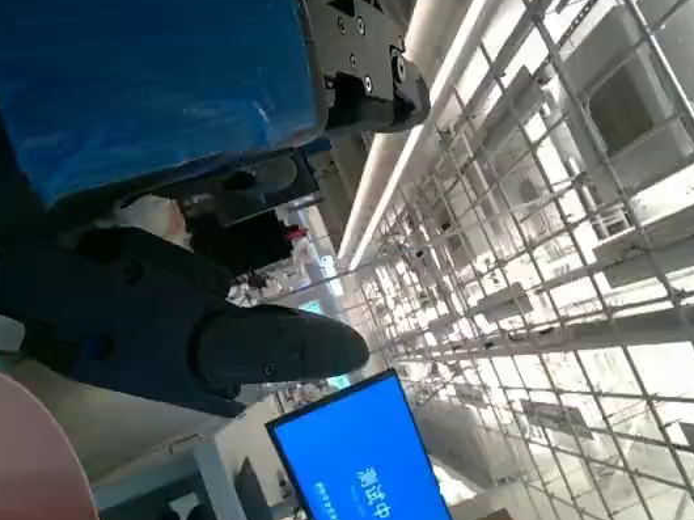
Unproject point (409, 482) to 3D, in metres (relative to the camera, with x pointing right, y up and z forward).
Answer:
(0.146, -0.524, 1.190)

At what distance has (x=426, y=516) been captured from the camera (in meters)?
1.196

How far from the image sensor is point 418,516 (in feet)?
3.916

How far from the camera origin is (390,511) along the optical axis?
3.885 feet

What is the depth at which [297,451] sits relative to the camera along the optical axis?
1152 mm

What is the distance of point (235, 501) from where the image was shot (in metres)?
0.999

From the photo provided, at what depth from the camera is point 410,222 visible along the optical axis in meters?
6.245

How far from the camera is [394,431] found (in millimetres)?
1184

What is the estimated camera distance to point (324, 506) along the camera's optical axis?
116.3cm

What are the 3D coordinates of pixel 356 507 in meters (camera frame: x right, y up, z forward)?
(0.023, -0.577, 1.173)

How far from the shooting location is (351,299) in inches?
233.75

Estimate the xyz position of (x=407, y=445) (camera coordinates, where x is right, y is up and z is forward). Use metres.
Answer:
(0.142, -0.435, 1.189)
